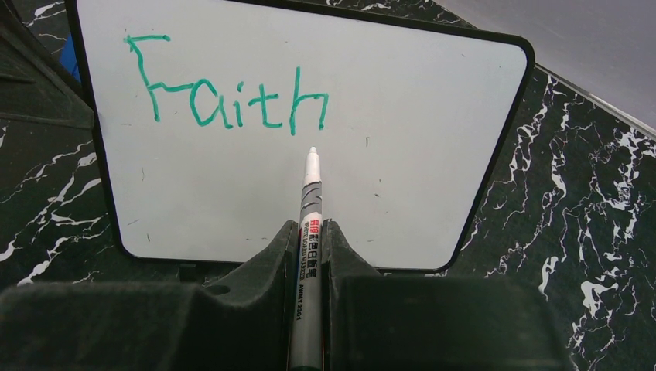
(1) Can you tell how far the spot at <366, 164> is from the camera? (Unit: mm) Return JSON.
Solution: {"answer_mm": 252}
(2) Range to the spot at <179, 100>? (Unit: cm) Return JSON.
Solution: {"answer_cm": 22.4}
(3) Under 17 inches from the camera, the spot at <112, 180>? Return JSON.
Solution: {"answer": true}
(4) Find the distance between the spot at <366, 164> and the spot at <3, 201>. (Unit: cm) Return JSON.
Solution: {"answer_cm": 33.9}
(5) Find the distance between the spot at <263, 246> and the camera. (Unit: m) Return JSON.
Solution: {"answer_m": 0.299}
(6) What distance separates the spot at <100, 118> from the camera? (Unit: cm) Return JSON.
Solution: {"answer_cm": 22.8}
